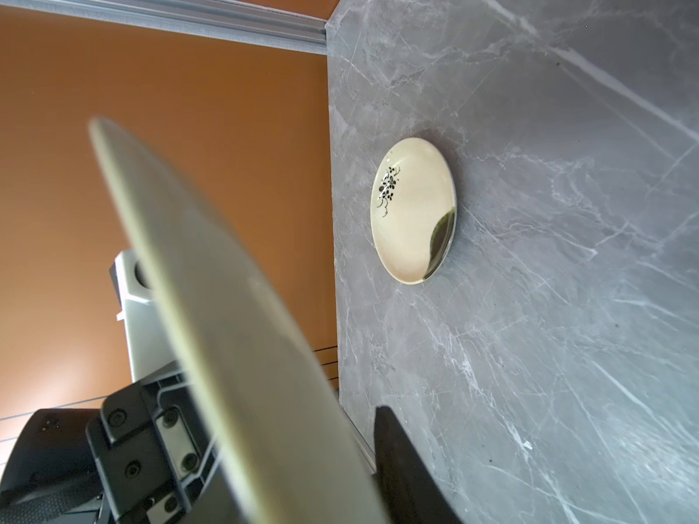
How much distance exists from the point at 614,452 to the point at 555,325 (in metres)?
0.074

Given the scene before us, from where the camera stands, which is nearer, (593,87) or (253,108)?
(593,87)

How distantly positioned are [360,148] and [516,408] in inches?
14.24

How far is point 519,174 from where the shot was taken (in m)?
0.236

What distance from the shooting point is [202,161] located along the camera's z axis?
0.528 m

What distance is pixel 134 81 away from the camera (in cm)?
46.8

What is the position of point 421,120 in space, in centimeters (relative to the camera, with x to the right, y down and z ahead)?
(7.7, -14.6, 32.6)

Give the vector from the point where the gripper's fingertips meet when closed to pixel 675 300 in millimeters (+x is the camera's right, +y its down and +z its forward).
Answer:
(177, -29, 73)

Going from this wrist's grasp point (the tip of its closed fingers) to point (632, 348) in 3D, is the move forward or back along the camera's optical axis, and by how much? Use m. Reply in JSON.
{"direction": "forward", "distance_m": 0.091}

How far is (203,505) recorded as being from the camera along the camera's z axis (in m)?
0.059

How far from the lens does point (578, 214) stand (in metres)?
0.204

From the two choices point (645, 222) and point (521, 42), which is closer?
point (645, 222)

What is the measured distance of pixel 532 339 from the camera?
0.239 m

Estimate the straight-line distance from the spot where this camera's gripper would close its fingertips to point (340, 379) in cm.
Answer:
55.3

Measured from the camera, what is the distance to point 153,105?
48.3 cm

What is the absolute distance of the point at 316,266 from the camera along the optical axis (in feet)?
2.123

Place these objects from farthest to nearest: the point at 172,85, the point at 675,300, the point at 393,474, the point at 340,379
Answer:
the point at 340,379 → the point at 172,85 → the point at 675,300 → the point at 393,474

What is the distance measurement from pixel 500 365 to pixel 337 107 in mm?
446

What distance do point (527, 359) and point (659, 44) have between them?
0.643 ft

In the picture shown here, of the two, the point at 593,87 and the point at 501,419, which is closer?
the point at 593,87

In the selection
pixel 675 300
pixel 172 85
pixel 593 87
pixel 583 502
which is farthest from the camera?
pixel 172 85

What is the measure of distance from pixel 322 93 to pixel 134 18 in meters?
0.341

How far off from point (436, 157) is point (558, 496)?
0.273m

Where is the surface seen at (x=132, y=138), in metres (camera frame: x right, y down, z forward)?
(-0.062, -0.033, 0.078)

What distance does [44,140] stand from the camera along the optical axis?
426 millimetres

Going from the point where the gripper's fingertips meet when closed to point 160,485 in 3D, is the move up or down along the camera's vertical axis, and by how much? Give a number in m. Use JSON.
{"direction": "down", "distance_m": 0.056}

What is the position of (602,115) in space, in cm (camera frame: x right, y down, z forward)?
(15.0, -8.2, 18.7)
